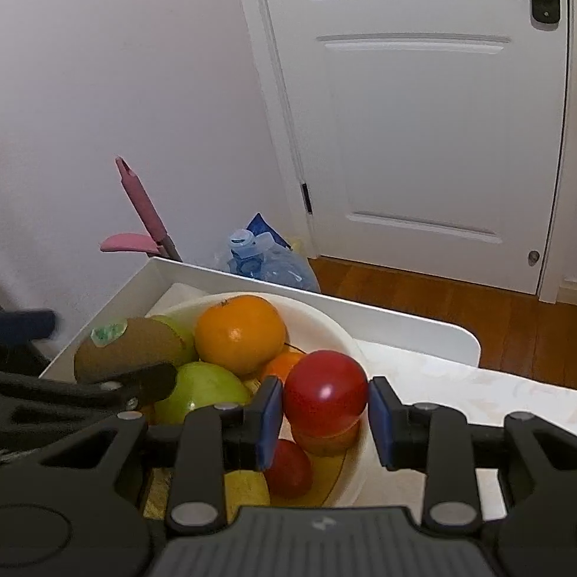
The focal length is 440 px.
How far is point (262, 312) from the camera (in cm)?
27.1
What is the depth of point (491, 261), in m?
1.267
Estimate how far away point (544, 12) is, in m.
0.723
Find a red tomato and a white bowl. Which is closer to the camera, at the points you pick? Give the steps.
Red tomato: at (327, 387), depth: about 13.4 cm
White bowl: at (311, 331), depth: about 28.8 cm
Compare the depths: 13.4 < 28.8
Closer to the camera: red tomato
